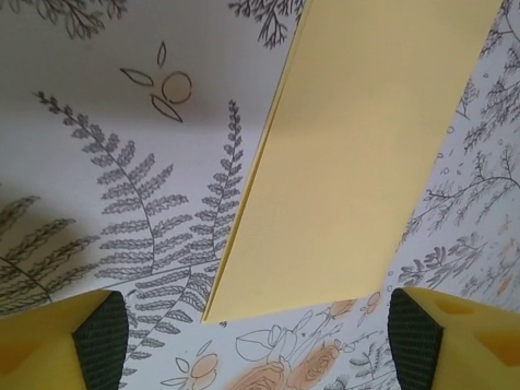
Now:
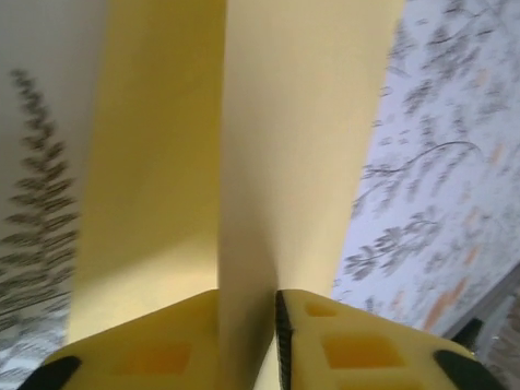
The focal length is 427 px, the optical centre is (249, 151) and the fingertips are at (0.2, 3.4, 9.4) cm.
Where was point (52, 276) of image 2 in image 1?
[215, 245]
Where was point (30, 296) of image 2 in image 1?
[200, 257]
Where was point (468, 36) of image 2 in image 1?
out of view
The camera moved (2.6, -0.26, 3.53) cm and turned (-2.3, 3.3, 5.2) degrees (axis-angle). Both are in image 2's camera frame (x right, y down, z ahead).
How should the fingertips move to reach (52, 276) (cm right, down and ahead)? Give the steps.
Same point in image 1: (215, 245)
Lens distortion: small
Without the rotation = (215, 245) rotated by (2.3, -3.3, -5.2) degrees = (198, 231)
Disparity in x = 198 - 52 = 146 px
Pixels from centre = 198 - 249 = -51 px
Depth = (focal length × move right - pixels from centre × move ahead) / disparity = (427 × 2.6 - (-51) × 3.53) / 146 = (1110.2 - (-180.03)) / 146 = 1290.23 / 146 = 8.8 cm
Right of the camera = (x - centre x) × depth / focal length = (52 - 249) × 8.8 / 427 = -4.1 cm
Down from the camera = (y - centre y) × depth / focal length = (276 - 151) × 8.8 / 427 = 2.6 cm
From the fingertips = (right, down, depth) - fingertips = (-4.1, 2.6, 8.8) - (0.2, 3.4, 9.4) = (-4.3, -0.8, -0.6) cm
If I closed now, would that point be between the fingertips? maybe
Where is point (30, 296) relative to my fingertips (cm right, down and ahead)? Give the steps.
Same point in image 1: (200, 257)
Lens distortion: small
Without the rotation = (200, 257) rotated by (2.3, -3.3, -5.2) degrees = (185, 245)
Disparity in x = 185 - 30 = 155 px
Pixels from centre = 185 - 249 = -64 px
Depth = (focal length × move right - pixels from centre × move ahead) / disparity = (427 × 2.6 - (-64) × 3.53) / 155 = (1110.2 - (-225.92)) / 155 = 1336.12 / 155 = 8.6 cm
Right of the camera = (x - centre x) × depth / focal length = (30 - 249) × 8.6 / 427 = -4.4 cm
Down from the camera = (y - centre y) × depth / focal length = (296 - 151) × 8.6 / 427 = 2.9 cm
From the fingertips = (right, down, depth) - fingertips = (-4.4, 2.9, 8.6) - (0.2, 3.4, 9.4) = (-4.6, -0.5, -0.8) cm
If I closed now, would that point be between the fingertips? maybe
